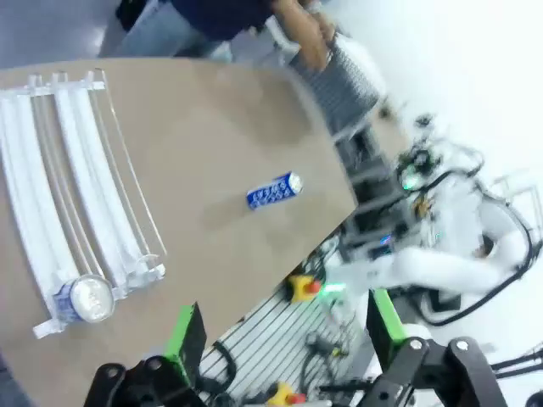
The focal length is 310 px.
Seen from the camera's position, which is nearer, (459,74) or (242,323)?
(242,323)

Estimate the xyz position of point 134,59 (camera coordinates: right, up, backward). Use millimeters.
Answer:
(-308, 344, -550)

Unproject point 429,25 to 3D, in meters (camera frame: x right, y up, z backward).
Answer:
(2.097, 2.680, -3.263)

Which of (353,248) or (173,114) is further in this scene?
(353,248)

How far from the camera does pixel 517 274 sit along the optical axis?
682 millimetres

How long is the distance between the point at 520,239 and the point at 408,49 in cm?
395.3

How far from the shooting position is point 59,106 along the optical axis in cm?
40.1

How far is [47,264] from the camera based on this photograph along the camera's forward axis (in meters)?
0.342

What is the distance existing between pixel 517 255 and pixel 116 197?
0.980 m

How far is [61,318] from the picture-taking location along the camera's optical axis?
329mm

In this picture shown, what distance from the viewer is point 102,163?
0.452 metres

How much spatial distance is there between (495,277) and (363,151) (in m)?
3.220

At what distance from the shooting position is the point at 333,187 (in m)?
1.091

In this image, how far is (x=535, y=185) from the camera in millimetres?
2986

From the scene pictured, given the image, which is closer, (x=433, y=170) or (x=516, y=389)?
(x=433, y=170)

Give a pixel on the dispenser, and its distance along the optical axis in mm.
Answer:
(51, 170), 380 mm

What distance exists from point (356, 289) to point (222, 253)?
60.5 cm

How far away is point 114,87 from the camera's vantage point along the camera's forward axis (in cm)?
49.9
